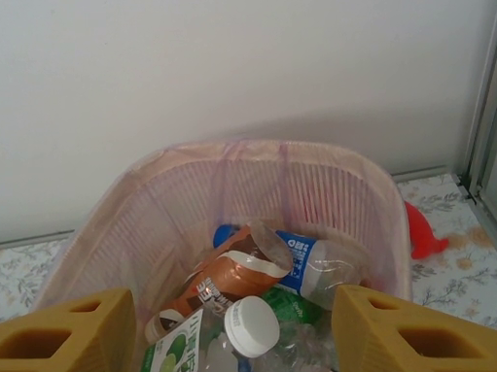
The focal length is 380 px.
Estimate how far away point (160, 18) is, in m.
0.517
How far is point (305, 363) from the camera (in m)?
0.293
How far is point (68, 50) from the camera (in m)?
0.547
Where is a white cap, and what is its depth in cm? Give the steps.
Position in the image: (251, 322)
Edges: (238, 301), (264, 353)
Span in pixels = √((264 - 238)² + (353 - 301)²) = 58 px
True span ≈ 4.0 cm
Depth = focal length × true span / span in pixels = 380 × 4.0 / 58 = 26.2 cm
